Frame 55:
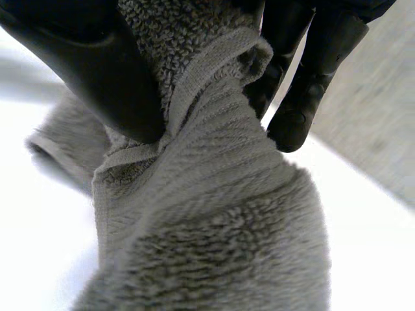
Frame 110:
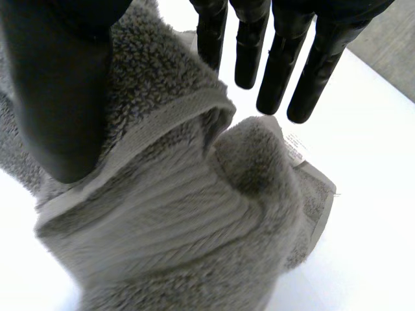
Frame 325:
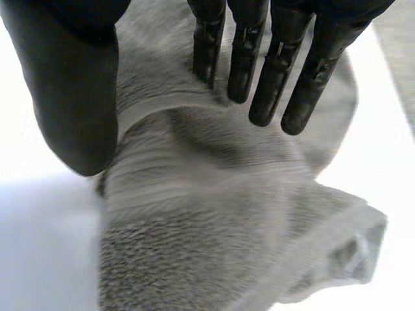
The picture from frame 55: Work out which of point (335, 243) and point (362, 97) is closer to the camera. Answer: I'd say point (335, 243).
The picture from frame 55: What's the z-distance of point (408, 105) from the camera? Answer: The depth is 20.8 inches.
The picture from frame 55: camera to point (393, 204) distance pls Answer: I'd estimate 21.0 inches.
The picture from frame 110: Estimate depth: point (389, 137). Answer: Somewhere near 17.2 inches.
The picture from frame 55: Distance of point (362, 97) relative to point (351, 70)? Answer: Looks like 2.7 inches.
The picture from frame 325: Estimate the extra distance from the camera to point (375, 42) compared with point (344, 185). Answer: 8.5 inches.
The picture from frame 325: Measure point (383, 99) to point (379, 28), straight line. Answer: About 9.6 inches, straight-line.
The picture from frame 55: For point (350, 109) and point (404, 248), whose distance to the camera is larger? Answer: Farther: point (350, 109)
